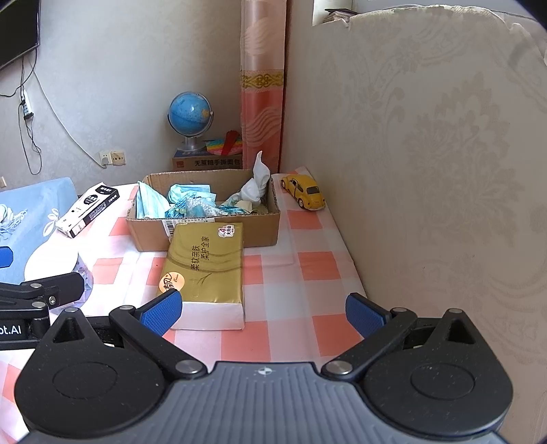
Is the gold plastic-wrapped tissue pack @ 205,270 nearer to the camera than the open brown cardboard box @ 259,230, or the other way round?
The gold plastic-wrapped tissue pack
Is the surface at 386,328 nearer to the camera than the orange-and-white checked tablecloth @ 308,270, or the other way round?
The surface at 386,328
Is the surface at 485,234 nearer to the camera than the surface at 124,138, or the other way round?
The surface at 485,234
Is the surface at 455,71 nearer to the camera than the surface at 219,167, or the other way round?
The surface at 455,71
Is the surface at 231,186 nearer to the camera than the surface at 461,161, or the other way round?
The surface at 461,161
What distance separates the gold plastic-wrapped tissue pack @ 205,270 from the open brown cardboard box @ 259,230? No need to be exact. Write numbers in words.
Twelve centimetres
